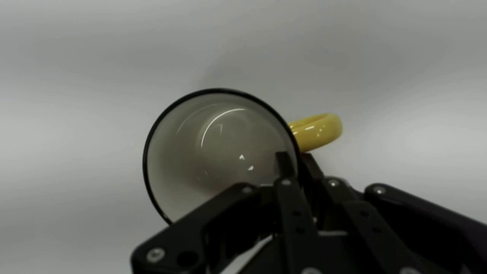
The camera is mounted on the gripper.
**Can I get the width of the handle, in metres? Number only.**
0.021

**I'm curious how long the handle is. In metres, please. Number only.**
0.033

